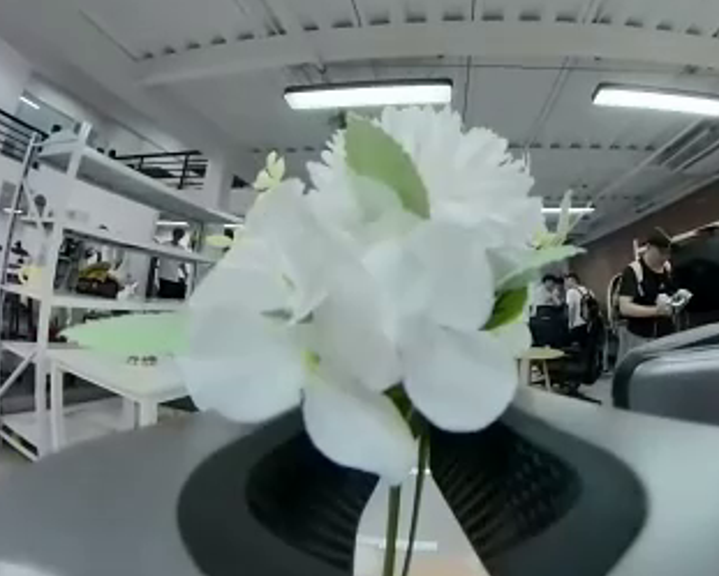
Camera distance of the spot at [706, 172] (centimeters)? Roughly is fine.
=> 291 cm or so.
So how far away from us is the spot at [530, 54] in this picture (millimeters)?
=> The depth is 1644 mm.
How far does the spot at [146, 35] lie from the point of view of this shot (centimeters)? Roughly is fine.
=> Somewhere near 201 cm.
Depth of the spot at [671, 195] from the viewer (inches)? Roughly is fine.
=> Around 143 in.
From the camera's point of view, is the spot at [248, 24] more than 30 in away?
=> yes
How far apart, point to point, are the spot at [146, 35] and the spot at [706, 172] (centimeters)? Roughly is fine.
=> I'd say 602 cm.
